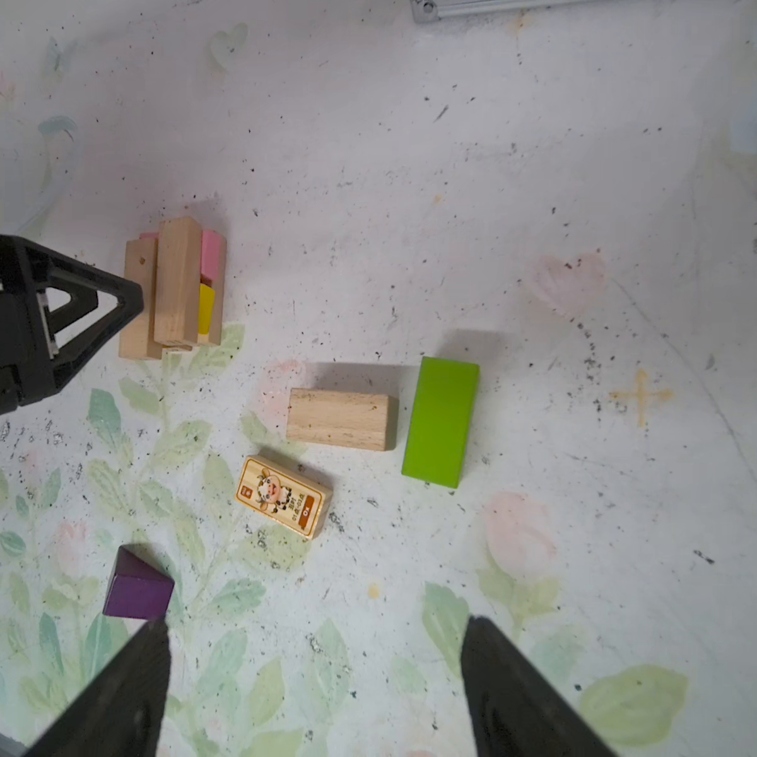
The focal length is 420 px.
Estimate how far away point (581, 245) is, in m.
0.23
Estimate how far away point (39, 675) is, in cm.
35.3
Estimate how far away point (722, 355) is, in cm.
20.1
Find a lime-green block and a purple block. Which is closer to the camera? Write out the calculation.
Lime-green block: pixel (448, 382), depth ~ 21.9 cm
Purple block: pixel (140, 587), depth ~ 29.8 cm
Compare the depths: 21.9 < 29.8
Closer to the camera: lime-green block
